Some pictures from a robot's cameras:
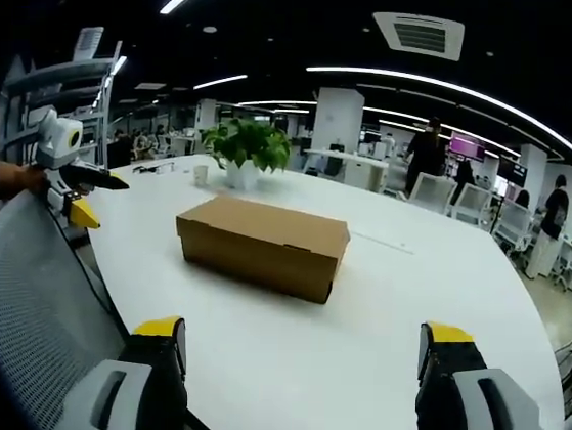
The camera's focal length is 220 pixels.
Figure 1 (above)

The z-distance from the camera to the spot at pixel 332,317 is 29.8 centimeters.
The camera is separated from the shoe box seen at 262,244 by 32.1 centimeters.
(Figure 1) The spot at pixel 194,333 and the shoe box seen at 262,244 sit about 16.5 centimeters from each other.
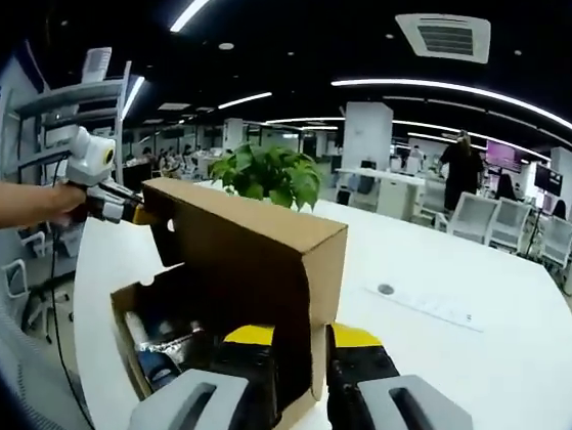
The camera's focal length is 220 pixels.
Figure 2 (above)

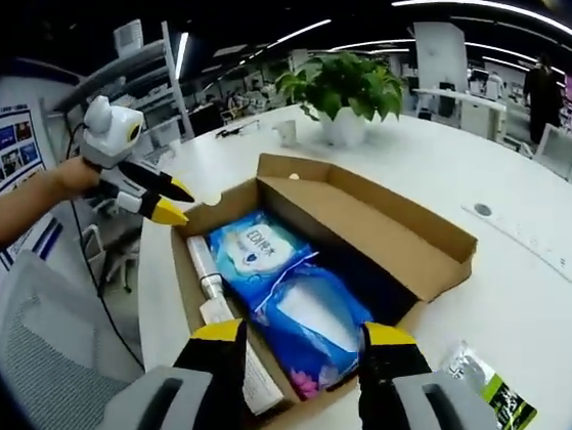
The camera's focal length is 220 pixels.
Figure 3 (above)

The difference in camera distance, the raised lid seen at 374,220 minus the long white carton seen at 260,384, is 14.6 centimeters.
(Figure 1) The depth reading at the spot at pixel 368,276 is 40.5 centimeters.
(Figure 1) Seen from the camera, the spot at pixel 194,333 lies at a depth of 24.3 centimeters.
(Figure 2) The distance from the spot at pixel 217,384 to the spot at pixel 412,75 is 423.4 centimeters.
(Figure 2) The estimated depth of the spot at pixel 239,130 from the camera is 566.3 centimeters.
